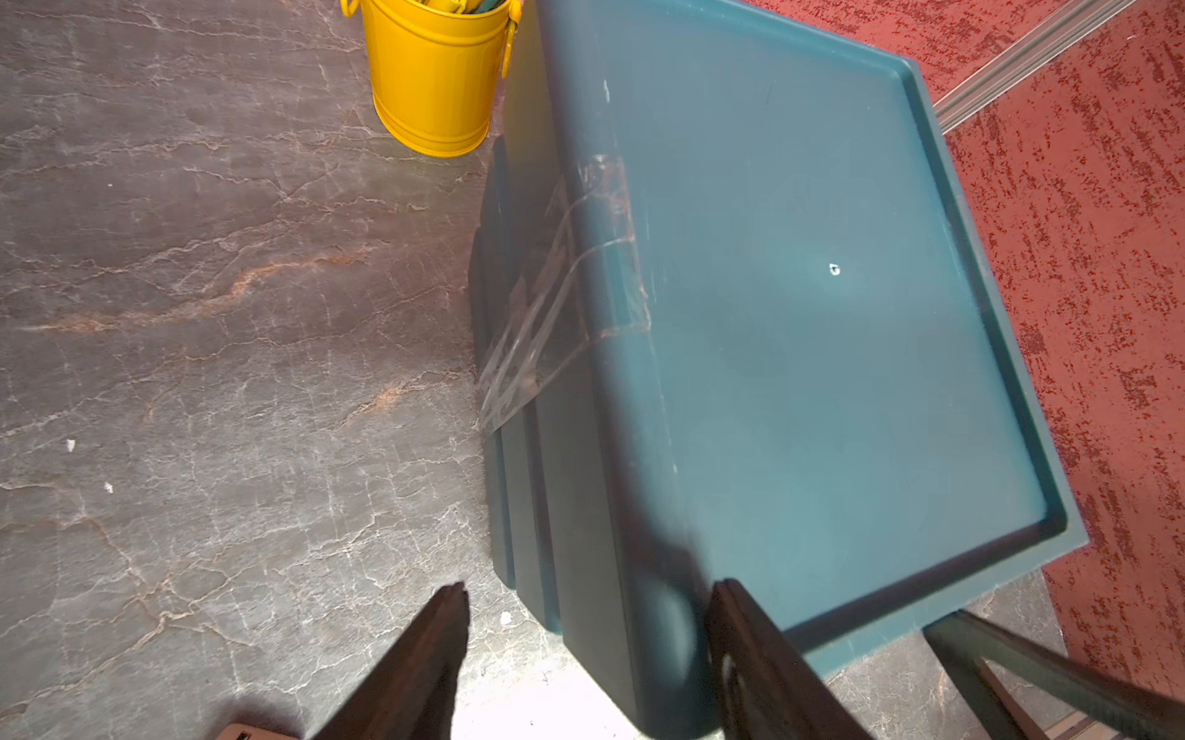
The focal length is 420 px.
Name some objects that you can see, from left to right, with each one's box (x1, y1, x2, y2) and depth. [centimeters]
yellow metal bucket: [341, 0, 522, 157]; 27.4 cm
blue-gray plastic container: [471, 0, 1086, 738]; 12.3 cm

